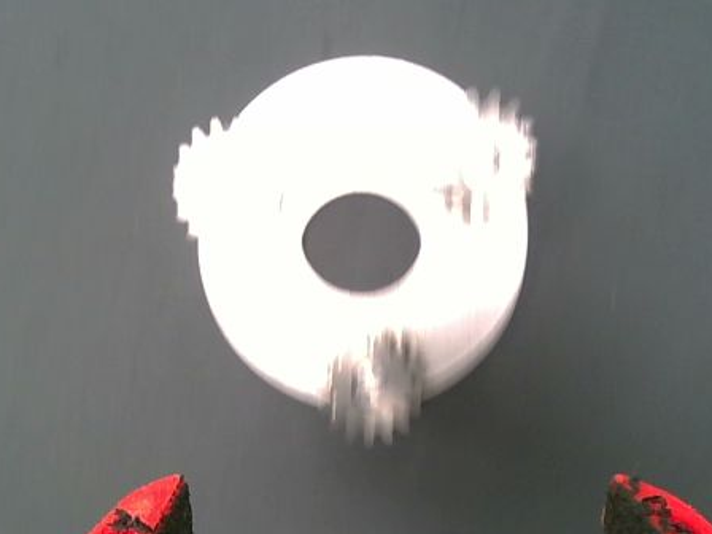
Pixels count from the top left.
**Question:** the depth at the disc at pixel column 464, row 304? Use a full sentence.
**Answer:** The disc at pixel column 464, row 304 lies at roughly 26 cm from the camera.

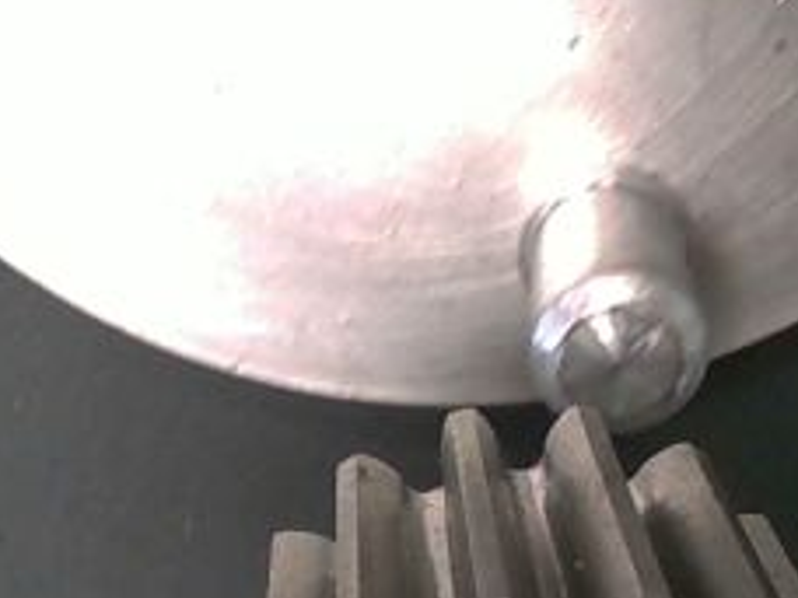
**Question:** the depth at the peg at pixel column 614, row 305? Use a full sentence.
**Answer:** The peg at pixel column 614, row 305 lies at roughly 11 cm from the camera.

